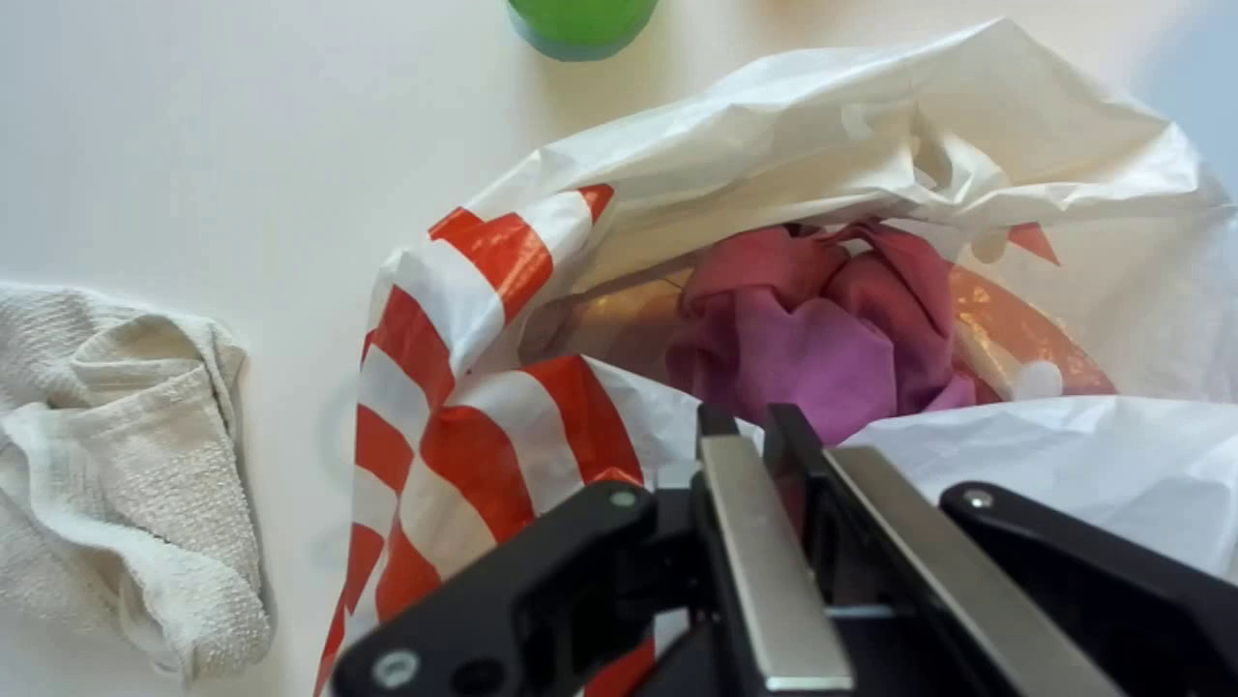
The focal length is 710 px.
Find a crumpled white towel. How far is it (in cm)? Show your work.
Pixel: (125, 483)
Endpoints: (136, 308), (136, 650)
Apparent size = 650 − 308 = 342 px
Physical size ≈ 18.1 cm
Depth = focal length × physical size ÷ apparent size = 710 × 18.1 ÷ 342 = 37.6 cm
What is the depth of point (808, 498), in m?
0.137
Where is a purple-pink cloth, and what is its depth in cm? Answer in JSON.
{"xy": [813, 349], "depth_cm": 27.4}
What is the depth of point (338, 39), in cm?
38.2
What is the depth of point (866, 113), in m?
0.241
